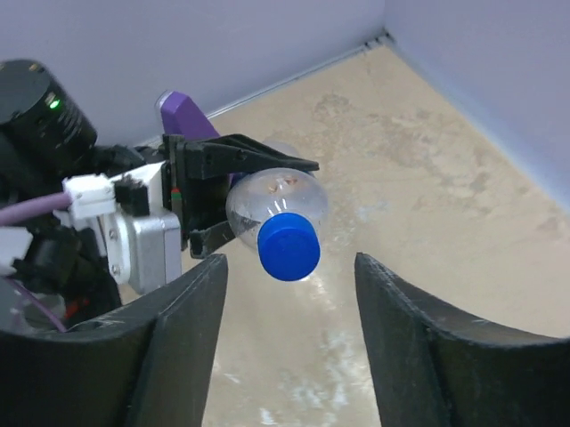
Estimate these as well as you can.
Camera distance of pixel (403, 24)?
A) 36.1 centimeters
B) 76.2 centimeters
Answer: B
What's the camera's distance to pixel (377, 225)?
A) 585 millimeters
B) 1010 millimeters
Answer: A
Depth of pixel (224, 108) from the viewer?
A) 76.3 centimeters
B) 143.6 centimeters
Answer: A
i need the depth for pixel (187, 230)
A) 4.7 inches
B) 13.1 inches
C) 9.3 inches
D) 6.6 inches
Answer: C
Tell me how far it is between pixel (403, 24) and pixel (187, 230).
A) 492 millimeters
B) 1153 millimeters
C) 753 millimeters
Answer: C
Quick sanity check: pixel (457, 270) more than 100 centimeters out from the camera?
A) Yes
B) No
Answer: B
